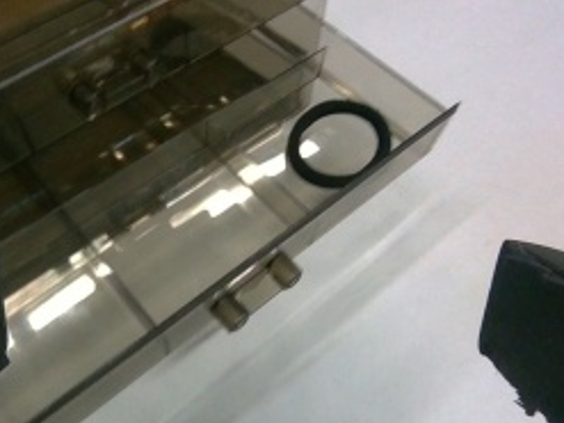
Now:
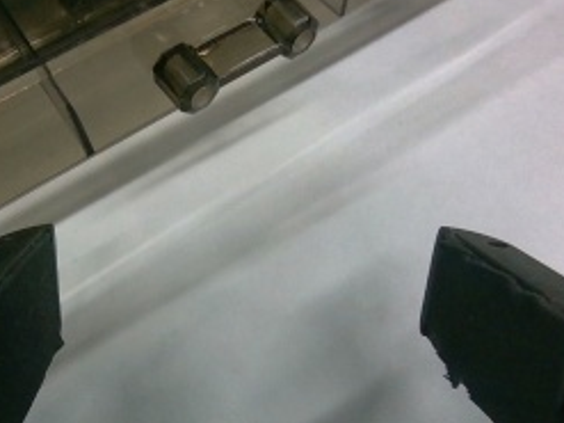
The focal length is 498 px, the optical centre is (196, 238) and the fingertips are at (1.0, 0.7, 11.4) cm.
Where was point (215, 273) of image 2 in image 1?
[237, 416]
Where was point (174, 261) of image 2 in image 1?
[208, 411]
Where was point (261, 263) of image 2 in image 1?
[268, 404]
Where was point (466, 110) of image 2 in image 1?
[387, 283]
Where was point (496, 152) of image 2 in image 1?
[408, 313]
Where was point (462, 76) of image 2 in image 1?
[382, 257]
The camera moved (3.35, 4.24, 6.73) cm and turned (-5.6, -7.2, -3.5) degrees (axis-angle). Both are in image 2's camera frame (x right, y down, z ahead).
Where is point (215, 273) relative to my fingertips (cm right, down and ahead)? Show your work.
Match in image 1: (237, 416)
Lens distortion: small
Without the rotation = (237, 416) rotated by (5.6, 7.2, 3.5) degrees = (289, 369)
Shift in y = 369 - 273 = 96 px
Pixels from centre = 369 - 238 = 131 px
Depth = (focal length * move down - pixels from centre * move ahead) / shift = (498 * 4.24 - 131 * 6.73) / 96 = (2111.52 - 881.63) / 96 = 1229.89 / 96 = 12.8 cm
Right of the camera = (x - centre x) * depth / focal length = (215 - 196) * 12.8 / 498 = 0.5 cm
Down from the camera = (y - centre y) * depth / focal length = (273 - 238) * 12.8 / 498 = 0.9 cm
From the fingertips = (right, down, depth) - fingertips = (0.5, 0.9, 12.8) - (1.0, 0.7, 11.4) = (-0.5, 0.2, 1.4) cm
If I closed now, would that point be between the fingertips? maybe
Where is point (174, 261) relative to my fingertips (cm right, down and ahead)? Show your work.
Match in image 1: (208, 411)
Lens distortion: small
Without the rotation = (208, 411) rotated by (5.6, 7.2, 3.5) degrees = (261, 362)
Shift in y = 362 - 261 = 101 px
Pixels from centre = 362 - 238 = 124 px
Depth = (focal length * move down - pixels from centre * move ahead) / shift = (498 * 4.24 - 124 * 6.73) / 101 = (2111.52 - 834.52) / 101 = 1277 / 101 = 12.6 cm
Right of the camera = (x - centre x) * depth / focal length = (174 - 196) * 12.6 / 498 = -0.6 cm
Down from the camera = (y - centre y) * depth / focal length = (261 - 238) * 12.6 / 498 = 0.6 cm
From the fingertips = (right, down, depth) - fingertips = (-0.6, 0.6, 12.6) - (1.0, 0.7, 11.4) = (-1.6, -0.1, 1.2) cm
If I closed now, would that point be between the fingertips? maybe
